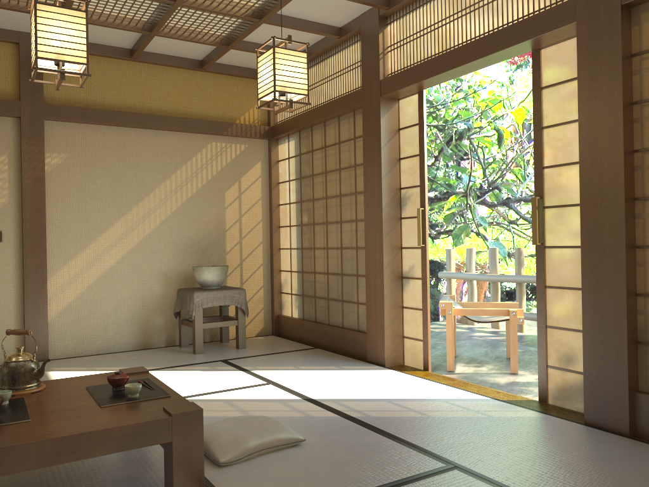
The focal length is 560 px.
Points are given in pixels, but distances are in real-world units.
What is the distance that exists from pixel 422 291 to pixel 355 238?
912 millimetres

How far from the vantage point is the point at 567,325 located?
342cm

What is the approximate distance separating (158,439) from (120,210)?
3794 mm

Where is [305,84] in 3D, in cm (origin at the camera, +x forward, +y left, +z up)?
(318, 11, 90)

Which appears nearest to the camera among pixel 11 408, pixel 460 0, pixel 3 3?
pixel 11 408

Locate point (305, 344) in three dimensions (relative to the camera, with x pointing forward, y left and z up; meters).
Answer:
(5.70, 0.20, -1.03)

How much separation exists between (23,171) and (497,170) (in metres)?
7.71

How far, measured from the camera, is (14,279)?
509 cm

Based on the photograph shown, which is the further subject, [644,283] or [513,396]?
[513,396]

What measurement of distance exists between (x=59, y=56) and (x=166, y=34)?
107 inches

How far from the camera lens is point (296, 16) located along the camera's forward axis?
15.9 ft

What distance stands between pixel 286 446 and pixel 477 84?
890 centimetres

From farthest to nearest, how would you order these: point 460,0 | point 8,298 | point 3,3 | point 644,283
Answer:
point 8,298, point 3,3, point 460,0, point 644,283

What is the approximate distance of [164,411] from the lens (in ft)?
7.60

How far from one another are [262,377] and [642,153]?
2959 millimetres

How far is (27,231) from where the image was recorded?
5.08 meters

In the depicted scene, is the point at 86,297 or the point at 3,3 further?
the point at 86,297

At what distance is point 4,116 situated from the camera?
505cm

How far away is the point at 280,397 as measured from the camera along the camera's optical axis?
12.3ft

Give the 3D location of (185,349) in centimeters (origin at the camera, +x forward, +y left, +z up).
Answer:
(559, 138, -105)

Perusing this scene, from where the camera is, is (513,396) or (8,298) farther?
(8,298)

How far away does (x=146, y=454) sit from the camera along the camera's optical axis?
277cm

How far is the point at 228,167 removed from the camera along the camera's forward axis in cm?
618
